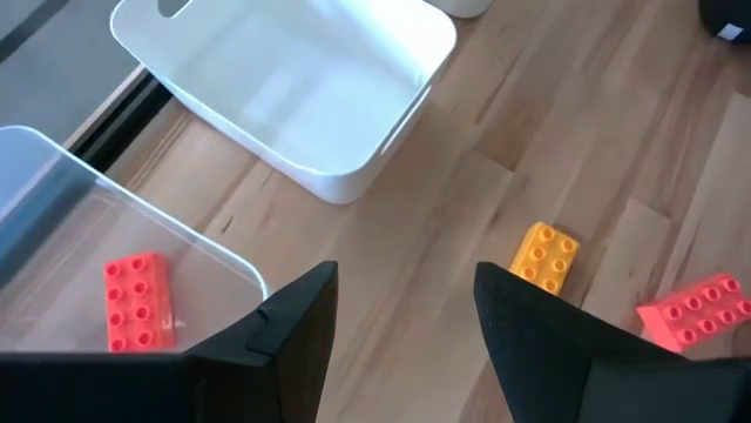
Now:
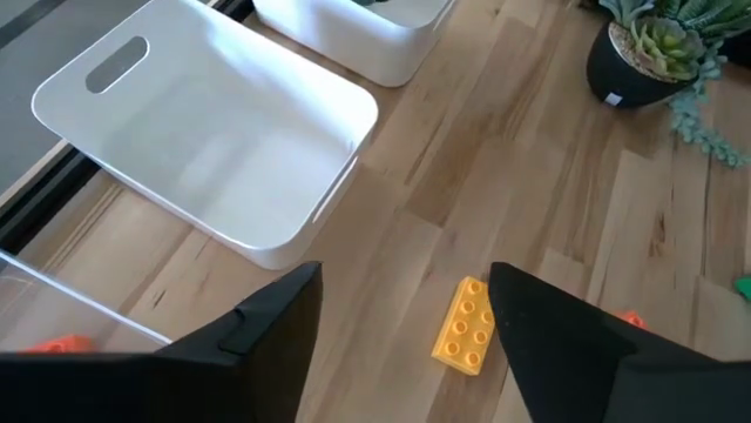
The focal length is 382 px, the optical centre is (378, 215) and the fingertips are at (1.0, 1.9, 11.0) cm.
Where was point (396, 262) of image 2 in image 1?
[461, 204]
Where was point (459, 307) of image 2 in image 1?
[527, 253]
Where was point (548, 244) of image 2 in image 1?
[631, 196]
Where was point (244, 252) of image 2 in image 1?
[308, 184]
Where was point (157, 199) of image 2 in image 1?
[226, 126]
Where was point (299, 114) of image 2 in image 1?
[367, 45]
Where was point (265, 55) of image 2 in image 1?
out of view
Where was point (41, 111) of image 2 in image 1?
[119, 31]
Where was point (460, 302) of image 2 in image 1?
[530, 247]
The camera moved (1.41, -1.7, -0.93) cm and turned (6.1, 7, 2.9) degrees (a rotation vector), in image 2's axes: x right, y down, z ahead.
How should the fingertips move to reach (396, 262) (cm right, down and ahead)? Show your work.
Same point in image 1: (461, 204)
Lens distortion: small
Without the rotation = (461, 204) rotated by (-6.1, -7, -2.9) degrees = (414, 242)
Disparity in y = 242 - 262 = -20 px
Pixels from centre = 242 - 215 = 27 px
Depth = (focal length * move down - pixels from centre * move ahead) / disparity = (382 * (-1.7) - 27 * (-0.93)) / (-20) = (-649.4 - (-25.11)) / (-20) = -624.29 / (-20) = 31.2 cm
Right of the camera = (x - centre x) * depth / focal length = (396 - 378) * 31.2 / 382 = 1.5 cm
Down from the camera = (y - centre y) * depth / focal length = (262 - 215) * 31.2 / 382 = 3.8 cm
From the fingertips = (right, down, depth) - fingertips = (1.5, 3.8, 31.2) - (1.0, 1.9, 11.0) = (0.5, 1.9, 20.2) cm
Is that point where the fingertips would close? no
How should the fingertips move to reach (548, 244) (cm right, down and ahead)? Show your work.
Same point in image 1: (631, 196)
Lens distortion: small, but there's too little parallax to triangulate reliably
Depth ~ 32.6 cm
Right of the camera ~ 14.7 cm
Down from the camera ~ 2.5 cm
From the fingertips = (right, down, depth) - fingertips = (14.7, 2.5, 32.6) - (1.0, 1.9, 11.0) = (13.7, 0.6, 21.6) cm
Is that point where the fingertips would close? no
